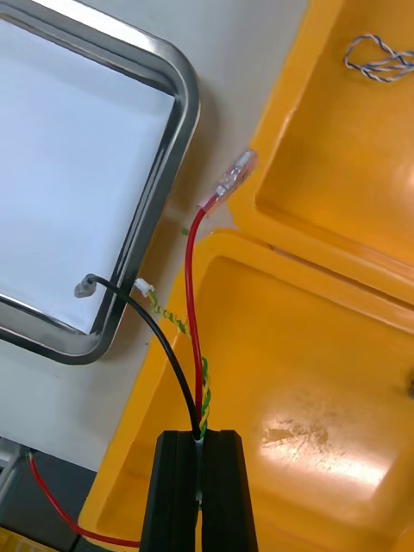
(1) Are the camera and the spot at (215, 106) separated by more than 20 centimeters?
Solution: yes
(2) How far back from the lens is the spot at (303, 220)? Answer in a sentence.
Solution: From the lens, the spot at (303, 220) is about 26.9 centimeters away.
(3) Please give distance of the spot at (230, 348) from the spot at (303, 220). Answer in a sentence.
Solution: Between the spot at (230, 348) and the spot at (303, 220), the distance is 12.9 centimeters.
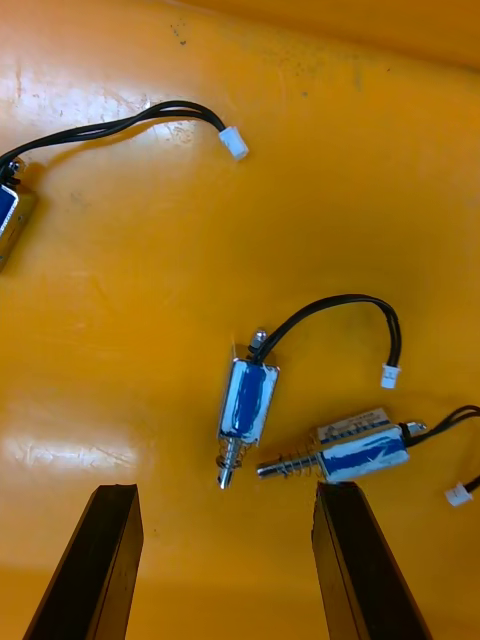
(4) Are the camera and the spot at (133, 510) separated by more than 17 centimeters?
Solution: no
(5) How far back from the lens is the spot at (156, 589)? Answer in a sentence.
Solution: From the lens, the spot at (156, 589) is about 17.0 centimeters away.
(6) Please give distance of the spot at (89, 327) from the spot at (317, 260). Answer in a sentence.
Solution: Between the spot at (89, 327) and the spot at (317, 260), the distance is 8.0 centimeters.
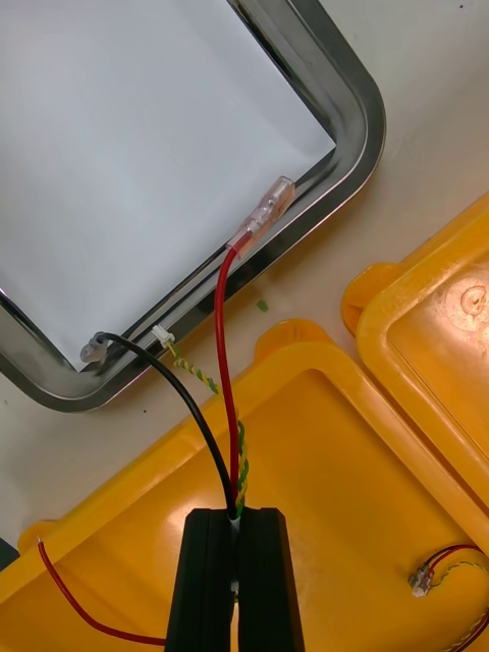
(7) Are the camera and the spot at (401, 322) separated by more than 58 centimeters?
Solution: no
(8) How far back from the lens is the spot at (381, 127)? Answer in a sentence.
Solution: From the lens, the spot at (381, 127) is about 19.5 centimeters away.
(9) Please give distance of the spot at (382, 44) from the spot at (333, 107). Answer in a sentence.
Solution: Between the spot at (382, 44) and the spot at (333, 107), the distance is 4.5 centimeters.
